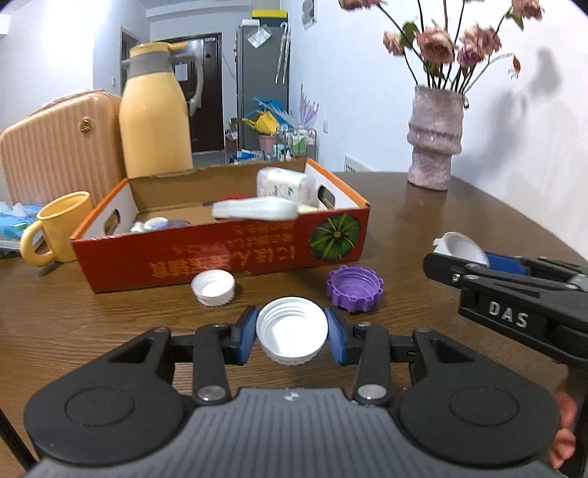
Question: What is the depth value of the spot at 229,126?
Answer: ~155.5 in

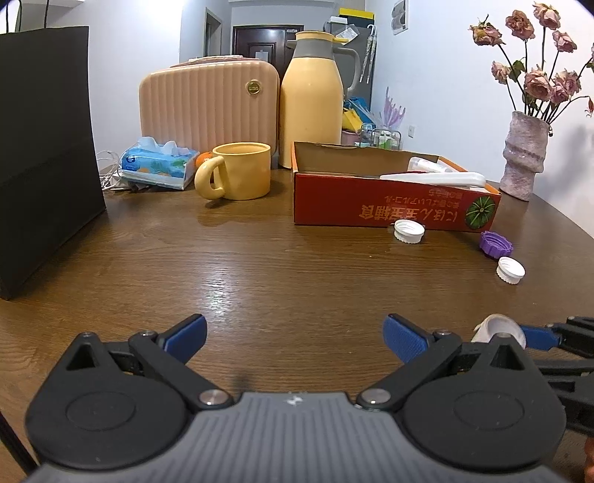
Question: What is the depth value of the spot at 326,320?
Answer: ~8.9 in

